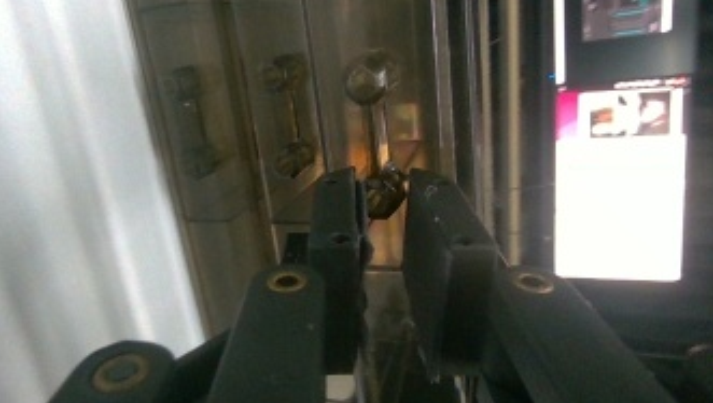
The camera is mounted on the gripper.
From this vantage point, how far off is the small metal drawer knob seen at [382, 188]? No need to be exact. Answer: about 0.11 metres
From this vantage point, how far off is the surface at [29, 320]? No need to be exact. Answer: about 0.12 metres
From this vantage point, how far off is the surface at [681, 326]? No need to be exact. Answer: about 2.18 metres
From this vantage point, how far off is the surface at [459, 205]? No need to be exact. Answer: about 0.09 metres
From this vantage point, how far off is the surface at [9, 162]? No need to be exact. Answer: about 0.11 metres
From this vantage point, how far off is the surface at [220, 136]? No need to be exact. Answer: about 0.15 metres
